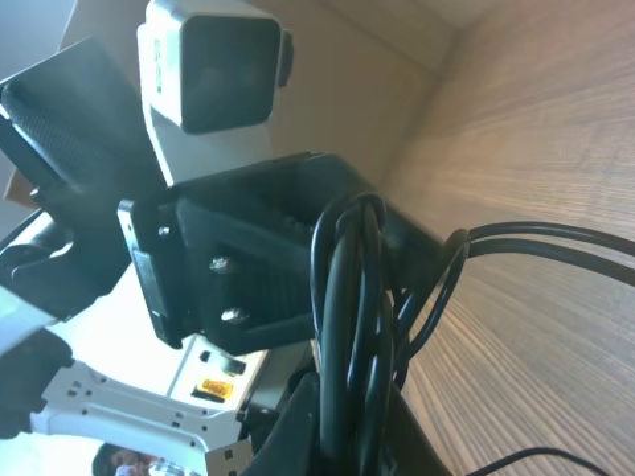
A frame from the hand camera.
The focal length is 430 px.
Q: From where this photo was taken, how far away is pixel (398,86), in centimeters? Format: JSON
A: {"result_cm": 97.2}
Q: From where this photo was taken, how far away is pixel (65,73), in centimeters? Format: JSON
A: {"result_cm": 20.1}
Q: From where this photo was taken, how far away is pixel (529,150), in centimeters? Format: JSON
A: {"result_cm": 47.1}
Q: From where this photo was taken, how far away is pixel (494,340), in centimeters? Format: JSON
A: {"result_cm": 39.4}
Q: From where this photo was taken, how far away is pixel (622,333), in centimeters? Format: JSON
A: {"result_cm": 27.2}
Q: From where this photo was taken, how far away is pixel (150,53), in centimeters? Format: JSON
A: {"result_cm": 16.8}
Q: How far back from the lens is pixel (25,128), in centimeters? Format: JSON
A: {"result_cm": 21.1}
Q: Roughly how far is pixel (622,333) from pixel (65,73) in the actual scene, in centimeters? Format: JSON
A: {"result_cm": 35.5}
